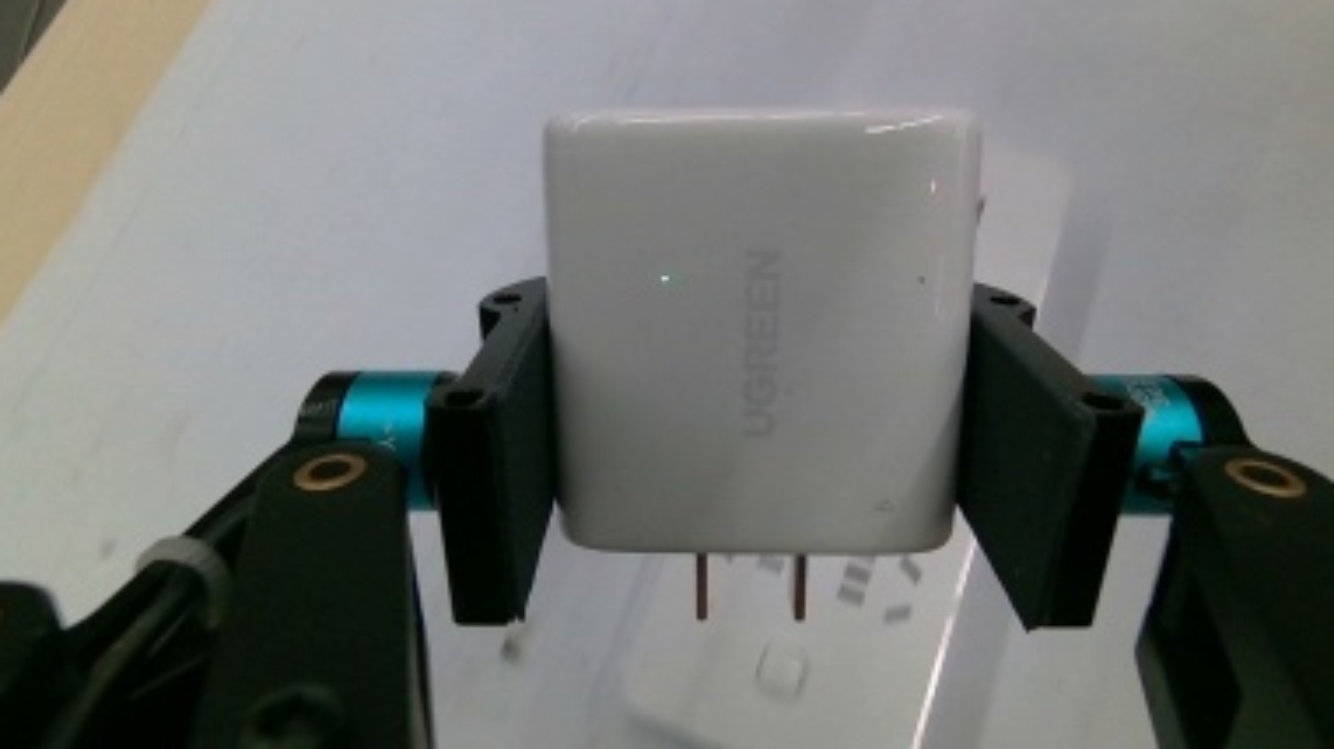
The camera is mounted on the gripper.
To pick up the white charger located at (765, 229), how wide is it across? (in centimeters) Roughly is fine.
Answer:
5 cm.
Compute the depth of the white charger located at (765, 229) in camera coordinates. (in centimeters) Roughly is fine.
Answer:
8 cm.
